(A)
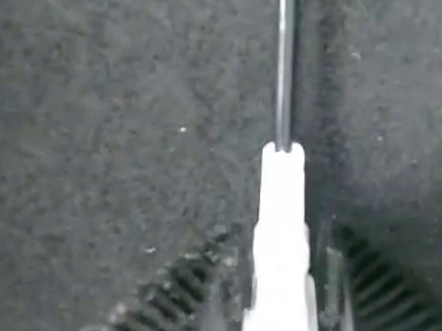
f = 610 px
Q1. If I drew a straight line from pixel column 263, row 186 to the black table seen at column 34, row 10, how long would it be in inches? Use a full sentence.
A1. The actual distance between pixel column 263, row 186 and the black table seen at column 34, row 10 is close to 2.1 inches.

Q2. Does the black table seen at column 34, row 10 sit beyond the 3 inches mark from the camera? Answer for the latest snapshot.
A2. Yep.

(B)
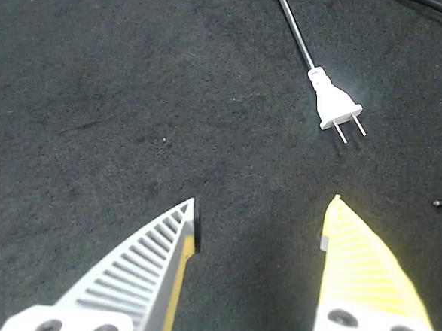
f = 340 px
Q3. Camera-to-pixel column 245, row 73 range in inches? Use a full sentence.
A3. Pixel column 245, row 73 appears at a camera distance of 8.5 inches.

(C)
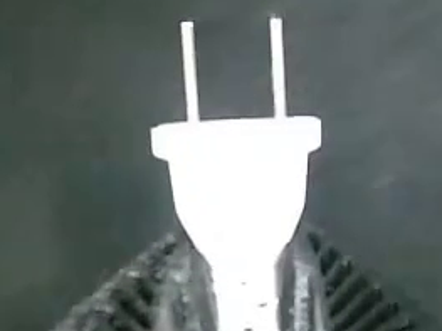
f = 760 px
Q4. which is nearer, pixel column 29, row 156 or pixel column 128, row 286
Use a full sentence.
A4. In this photo, of pixel column 29, row 156 and pixel column 128, row 286, the one closer to the camera is pixel column 128, row 286.

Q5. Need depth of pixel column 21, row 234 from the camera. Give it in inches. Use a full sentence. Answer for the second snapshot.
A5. The picture puts pixel column 21, row 234 at a depth of 7.0 inches.

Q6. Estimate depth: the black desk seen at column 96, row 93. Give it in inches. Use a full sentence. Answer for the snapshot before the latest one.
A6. The black desk seen at column 96, row 93 lies at roughly 8.1 inches from the camera.

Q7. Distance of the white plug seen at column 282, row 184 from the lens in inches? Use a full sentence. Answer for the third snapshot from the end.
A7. The distance between the lens and the white plug seen at column 282, row 184 is 4.6 inches.

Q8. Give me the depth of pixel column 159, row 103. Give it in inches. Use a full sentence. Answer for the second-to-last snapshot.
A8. As far as I can tell, pixel column 159, row 103 is 8.1 inches from the camera.

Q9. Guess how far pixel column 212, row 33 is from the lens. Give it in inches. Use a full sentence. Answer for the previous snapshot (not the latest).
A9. Relative to the camera, pixel column 212, row 33 sits at a depth of 8.8 inches.

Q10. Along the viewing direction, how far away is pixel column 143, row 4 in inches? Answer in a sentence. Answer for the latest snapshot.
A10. The distance from the camera to pixel column 143, row 4 comes out to 6.1 inches.

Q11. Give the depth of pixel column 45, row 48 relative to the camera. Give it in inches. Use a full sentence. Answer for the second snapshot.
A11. Pixel column 45, row 48 has a depth from the camera of 8.3 inches.

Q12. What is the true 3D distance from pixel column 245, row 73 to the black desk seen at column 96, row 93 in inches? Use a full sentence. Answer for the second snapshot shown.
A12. The vector from pixel column 245, row 73 to the black desk seen at column 96, row 93 has a length of 3.6 inches.

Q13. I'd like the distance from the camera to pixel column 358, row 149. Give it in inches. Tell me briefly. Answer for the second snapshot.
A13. The camera depth at pixel column 358, row 149 is 8.1 inches.

